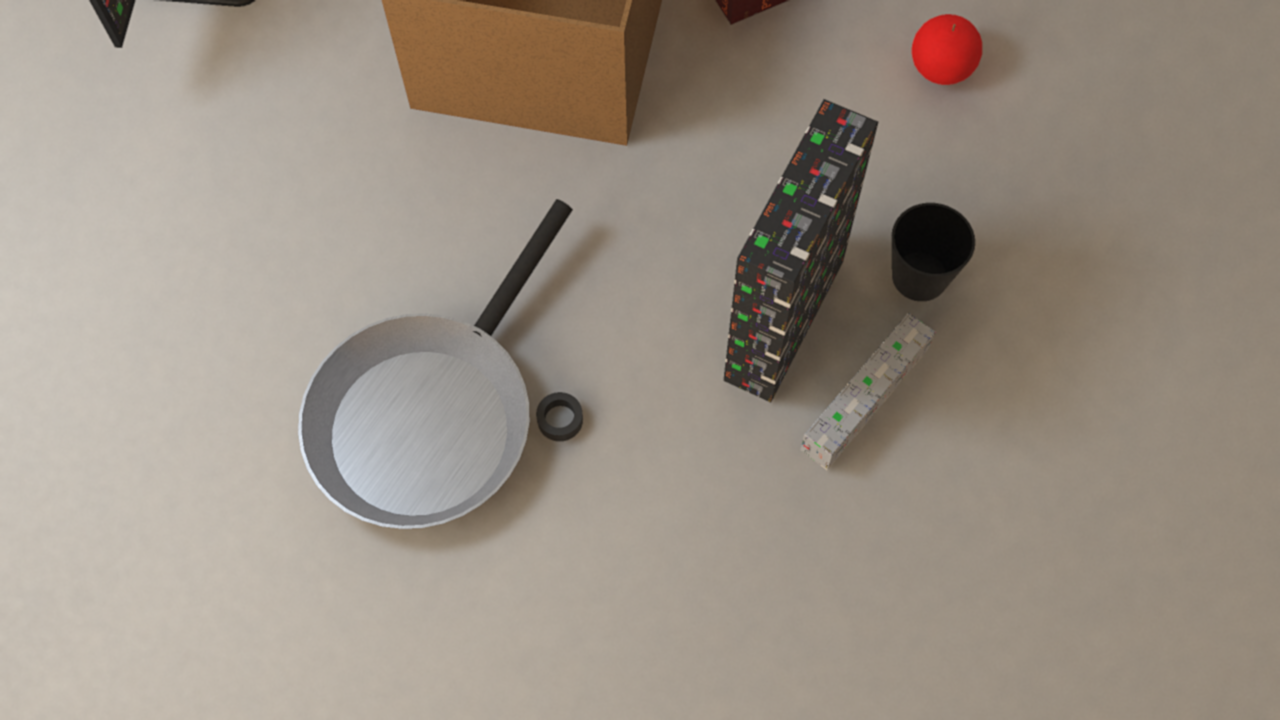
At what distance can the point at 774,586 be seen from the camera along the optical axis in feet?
5.053

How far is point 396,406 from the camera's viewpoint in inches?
63.69

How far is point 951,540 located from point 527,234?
0.574 metres

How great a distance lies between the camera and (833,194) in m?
1.392

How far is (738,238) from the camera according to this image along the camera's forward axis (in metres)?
1.701

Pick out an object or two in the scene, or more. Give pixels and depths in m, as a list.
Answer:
- pan (422, 409): 1.616 m

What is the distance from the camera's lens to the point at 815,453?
1574mm

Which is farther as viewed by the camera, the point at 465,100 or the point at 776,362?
the point at 465,100

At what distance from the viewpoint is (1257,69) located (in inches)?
70.32

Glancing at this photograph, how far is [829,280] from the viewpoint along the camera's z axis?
5.361 ft

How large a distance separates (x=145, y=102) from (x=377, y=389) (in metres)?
0.475

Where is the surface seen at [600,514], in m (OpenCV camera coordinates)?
(-0.041, 0.161, 1.572)

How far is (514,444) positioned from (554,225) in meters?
0.243

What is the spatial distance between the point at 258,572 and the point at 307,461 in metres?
0.124

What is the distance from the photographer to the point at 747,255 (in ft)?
4.485

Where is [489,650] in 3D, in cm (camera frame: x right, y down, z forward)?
(-15.1, 29.2, 151.6)

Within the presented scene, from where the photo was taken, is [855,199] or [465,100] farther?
[465,100]

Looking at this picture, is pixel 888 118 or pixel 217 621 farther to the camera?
pixel 888 118
